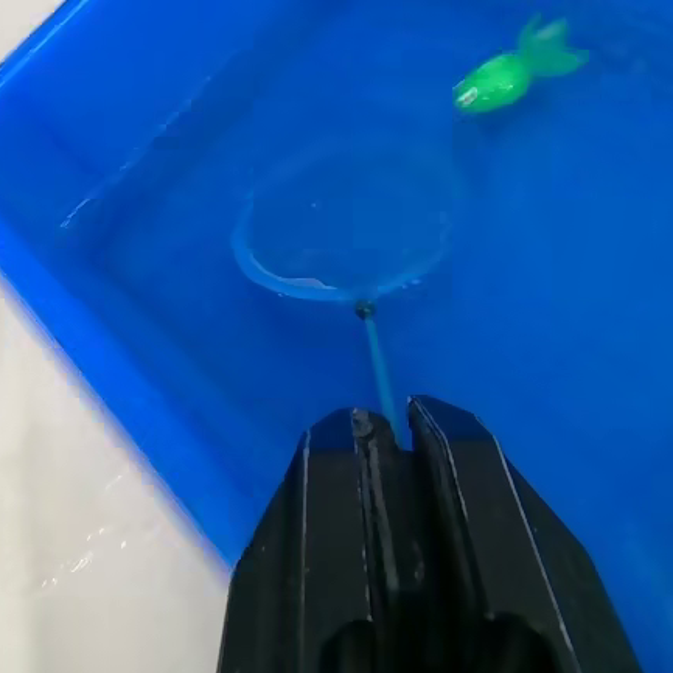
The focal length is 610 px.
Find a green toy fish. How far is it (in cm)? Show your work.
Location: (544, 55)
Endpoints: (460, 108), (566, 35)
Size in the image = sqrt((566 - 460)**2 + (108 - 35)**2) = 129 px
Actual size ~ 3.9 cm
Distance = focal length * actual size / size in the image = 610 * 3.9 / 129 = 18.4 cm
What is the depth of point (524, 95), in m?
0.177
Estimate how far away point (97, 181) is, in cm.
20.3
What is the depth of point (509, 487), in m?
0.066
